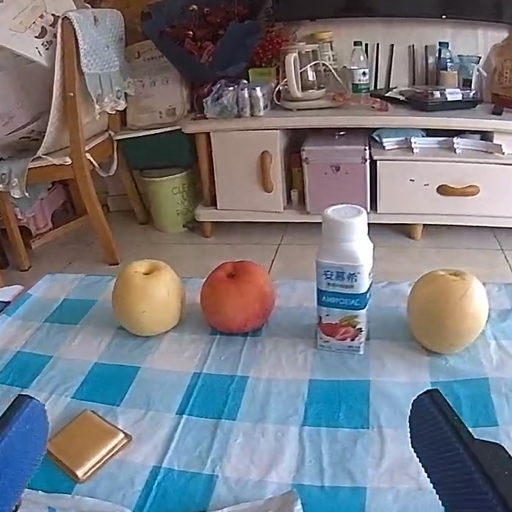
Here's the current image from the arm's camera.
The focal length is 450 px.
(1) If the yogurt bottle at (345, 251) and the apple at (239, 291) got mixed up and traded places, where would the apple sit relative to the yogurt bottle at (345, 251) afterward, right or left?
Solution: right
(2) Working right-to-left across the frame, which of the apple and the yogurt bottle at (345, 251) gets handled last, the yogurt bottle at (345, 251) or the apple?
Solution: the apple
